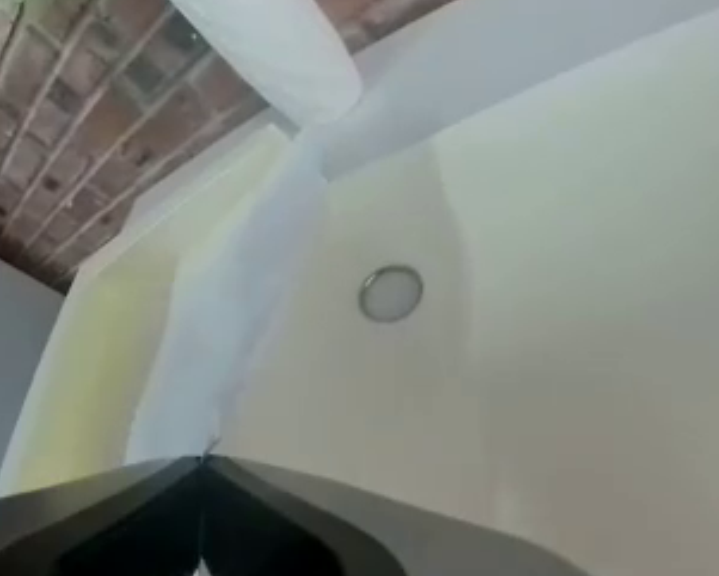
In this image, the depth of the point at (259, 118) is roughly fourteen inches.
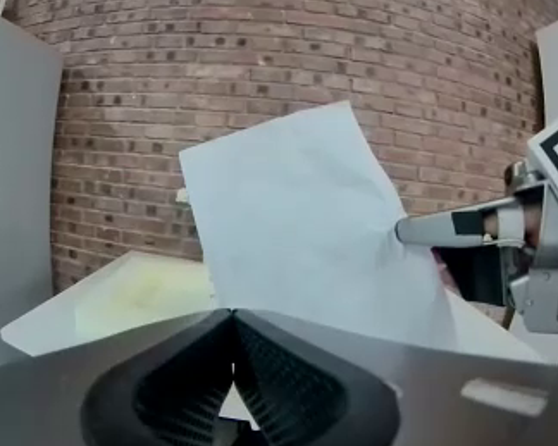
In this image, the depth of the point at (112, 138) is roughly thirty-three inches.
